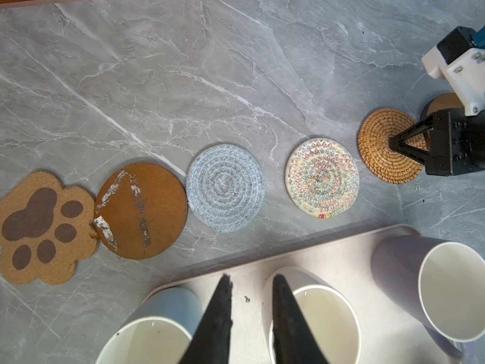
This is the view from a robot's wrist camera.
Robot self-check: advance 10cm in gripper direction; still short of the wooden disc seen at (x=142, y=199)?
(1) Yes
(2) No
(1) Yes
Are my fingertips within 50cm of the cream-white handled mug seen at (x=431, y=274)?
(1) Yes
(2) No
(1) Yes
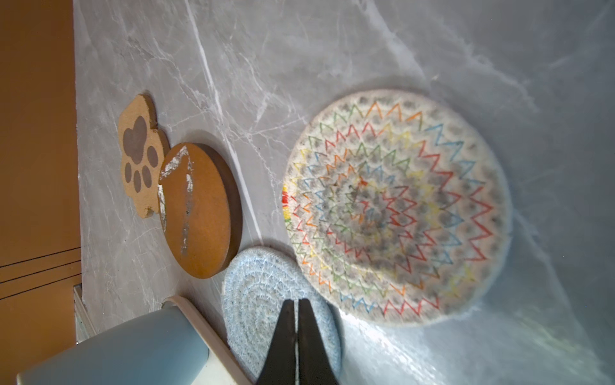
Robot self-check: advance 6.5cm in gripper direction; still short of the wooden disc seen at (x=199, y=202)?
(1) Yes
(2) No
(1) Yes
